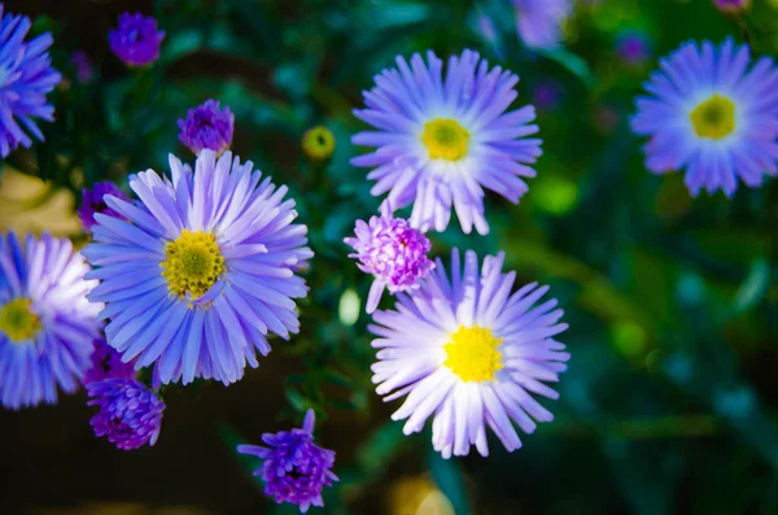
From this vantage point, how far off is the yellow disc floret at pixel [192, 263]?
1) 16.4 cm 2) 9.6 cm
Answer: 1
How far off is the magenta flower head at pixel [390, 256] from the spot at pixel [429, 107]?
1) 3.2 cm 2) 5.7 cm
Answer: 1
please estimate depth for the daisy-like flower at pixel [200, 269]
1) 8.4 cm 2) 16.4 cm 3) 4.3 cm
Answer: 2
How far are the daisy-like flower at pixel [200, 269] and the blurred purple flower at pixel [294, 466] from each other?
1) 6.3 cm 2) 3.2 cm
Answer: 2
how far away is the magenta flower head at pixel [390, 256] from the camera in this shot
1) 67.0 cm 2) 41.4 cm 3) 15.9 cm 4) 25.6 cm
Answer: 3
